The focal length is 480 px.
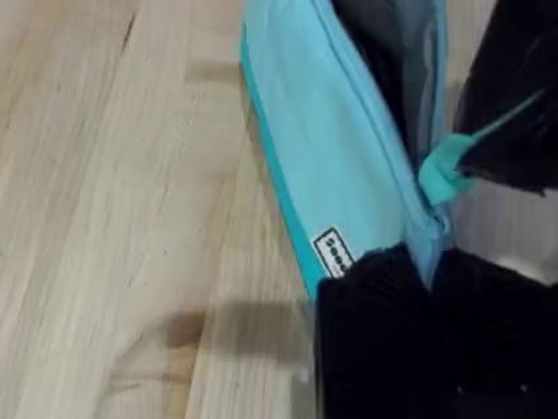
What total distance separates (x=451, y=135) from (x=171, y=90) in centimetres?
20.7

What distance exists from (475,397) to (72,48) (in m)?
0.33

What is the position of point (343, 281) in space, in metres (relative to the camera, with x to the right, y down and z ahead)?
(0.022, 0.024, 0.161)

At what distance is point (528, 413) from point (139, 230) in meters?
0.24

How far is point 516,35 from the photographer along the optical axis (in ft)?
0.44

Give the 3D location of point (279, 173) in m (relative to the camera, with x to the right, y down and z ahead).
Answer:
(0.000, -0.020, 0.267)

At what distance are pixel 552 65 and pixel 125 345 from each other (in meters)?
0.25

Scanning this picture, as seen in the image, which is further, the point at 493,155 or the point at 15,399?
the point at 15,399

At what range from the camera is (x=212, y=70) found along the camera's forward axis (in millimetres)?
320

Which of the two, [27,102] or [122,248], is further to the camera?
[27,102]

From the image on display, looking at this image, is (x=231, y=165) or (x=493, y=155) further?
(x=231, y=165)

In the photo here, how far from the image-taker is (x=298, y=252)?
262 mm

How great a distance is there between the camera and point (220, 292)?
279mm

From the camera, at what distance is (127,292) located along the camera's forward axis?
283mm

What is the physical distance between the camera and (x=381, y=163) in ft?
0.63

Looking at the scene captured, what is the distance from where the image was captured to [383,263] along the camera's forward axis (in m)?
0.17

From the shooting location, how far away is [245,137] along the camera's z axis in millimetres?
306
